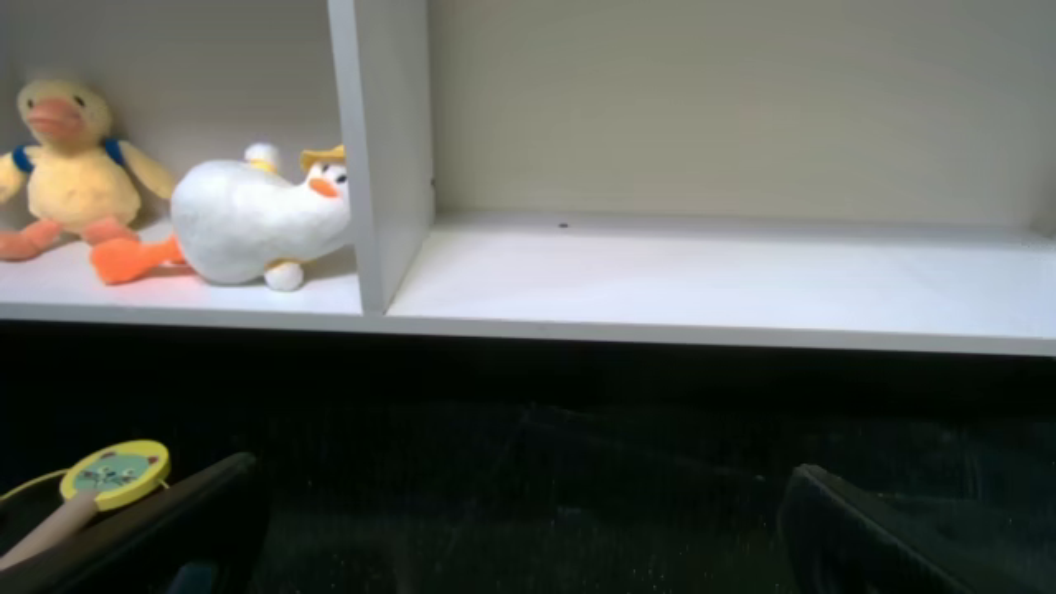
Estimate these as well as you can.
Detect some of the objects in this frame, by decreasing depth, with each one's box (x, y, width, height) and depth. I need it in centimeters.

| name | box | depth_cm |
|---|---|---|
| yellow duck plush toy | [0, 81, 175, 180] | 37.5 |
| white duck plush toy | [91, 145, 259, 145] | 31.3 |

